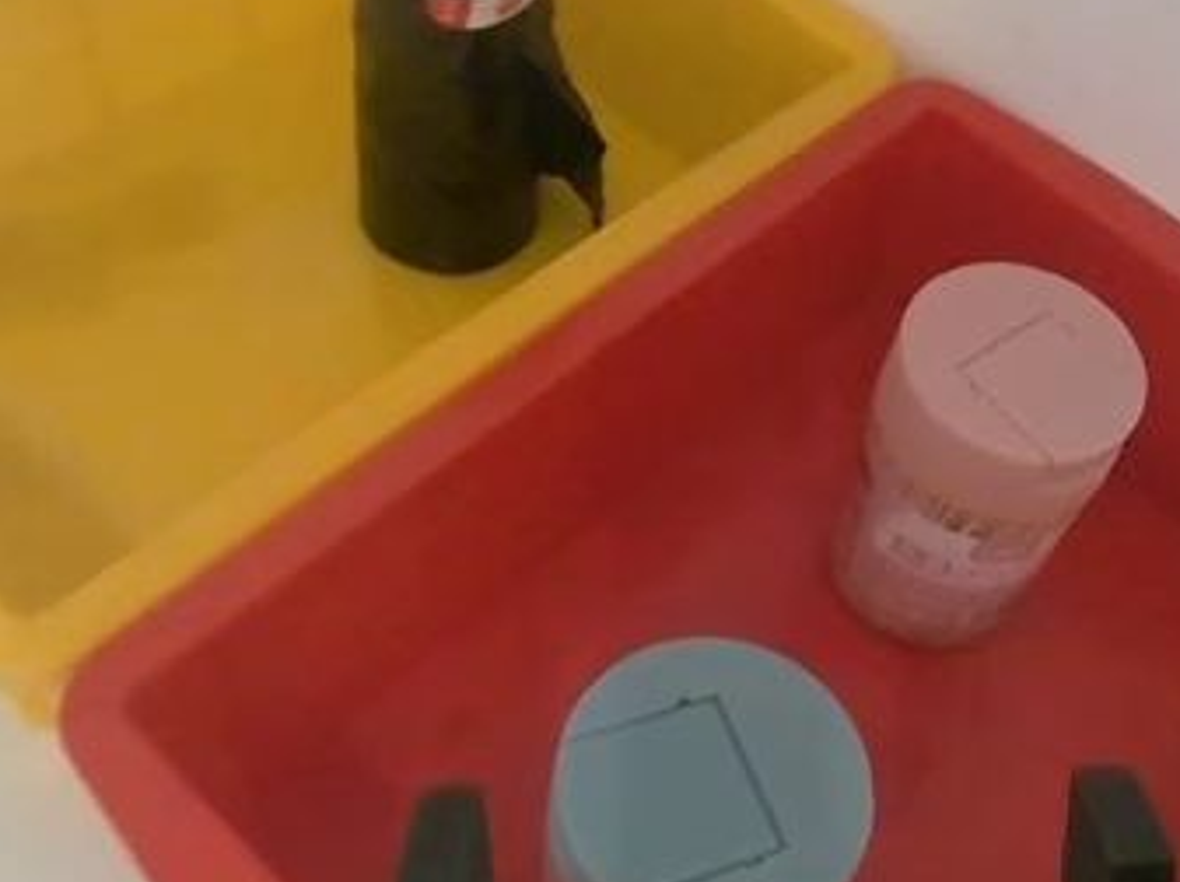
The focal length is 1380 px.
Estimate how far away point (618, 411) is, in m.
0.292
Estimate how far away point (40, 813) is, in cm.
27.0
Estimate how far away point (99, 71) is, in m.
0.354
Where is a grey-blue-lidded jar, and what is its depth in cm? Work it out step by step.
Pixel: (712, 778)
Edge pixels: (551, 836), (870, 836)
Apparent span = 870 - 551 = 319 px
Physical span ≈ 4.7 cm
Depth = focal length · physical span / apparent span = 1380 · 4.7 / 319 = 20.3 cm
